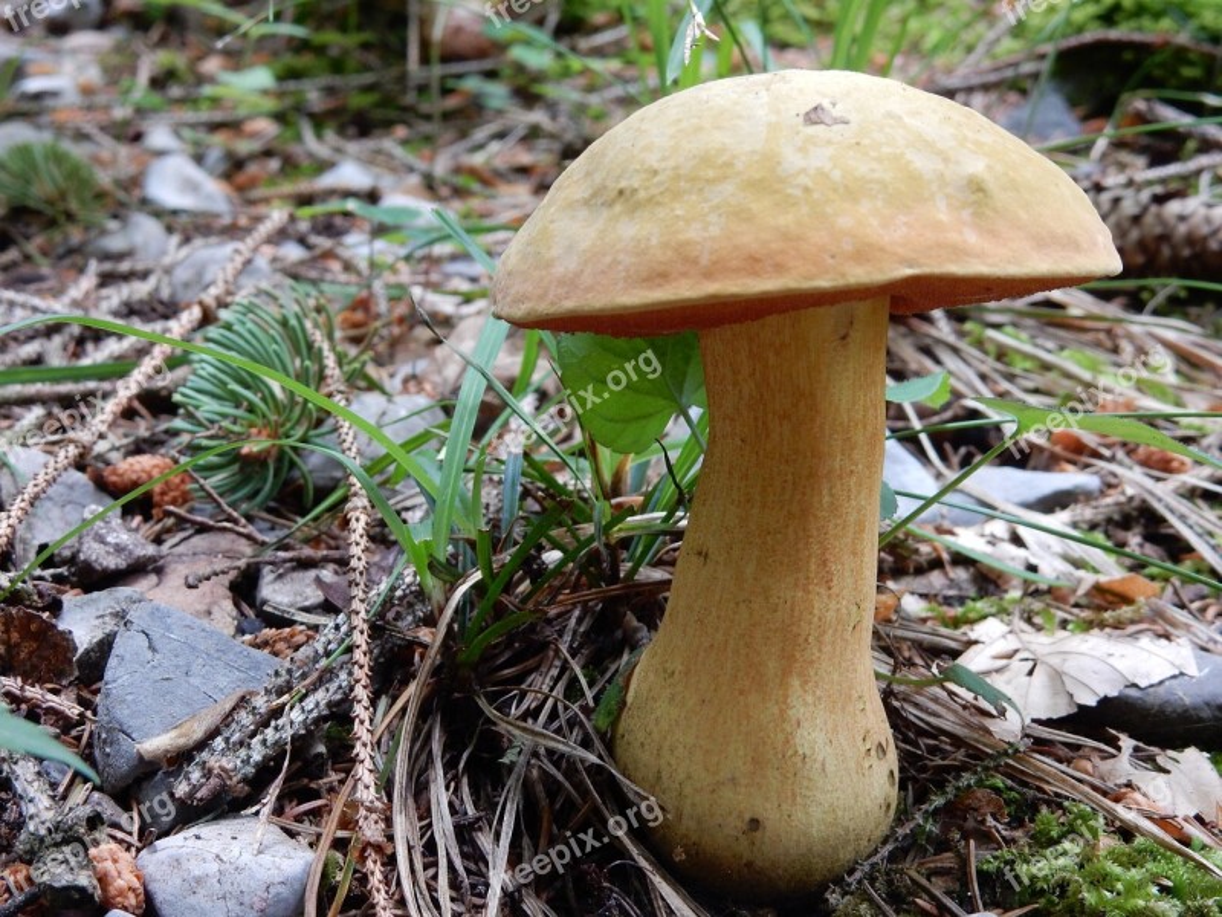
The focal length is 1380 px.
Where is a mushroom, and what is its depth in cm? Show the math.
Location: (787, 419)
Endpoints: (738, 896), (817, 77)
Size in pixels = sqrt((817 - 738)**2 + (896 - 77)**2) = 823 px
Real size ~ 12.5 cm
Distance = focal length * real size / size in pixels = 1380 * 12.5 / 823 = 21.0 cm
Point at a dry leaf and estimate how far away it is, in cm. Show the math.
Location: (1070, 664)
Endpoints: (960, 661), (1195, 667)
Size in pixels = sqrt((1195 - 960)**2 + (667 - 661)**2) = 235 px
Real size ~ 4.5 cm
Distance = focal length * real size / size in pixels = 1380 * 4.5 / 235 = 26.4 cm
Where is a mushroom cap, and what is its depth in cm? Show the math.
Location: (796, 213)
Endpoints: (517, 236), (1080, 190)
Size in pixels = sqrt((1080 - 517)**2 + (236 - 190)**2) = 565 px
Real size ~ 7.6 cm
Distance = focal length * real size / size in pixels = 1380 * 7.6 / 565 = 18.6 cm
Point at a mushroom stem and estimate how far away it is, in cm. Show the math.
Location: (775, 615)
Endpoints: (747, 894), (802, 312)
Size in pixels = sqrt((802 - 747)**2 + (894 - 312)**2) = 585 px
Real size ~ 9.3 cm
Distance = focal length * real size / size in pixels = 1380 * 9.3 / 585 = 21.9 cm
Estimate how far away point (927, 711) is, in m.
0.26
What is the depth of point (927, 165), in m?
0.19
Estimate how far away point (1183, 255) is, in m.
0.43
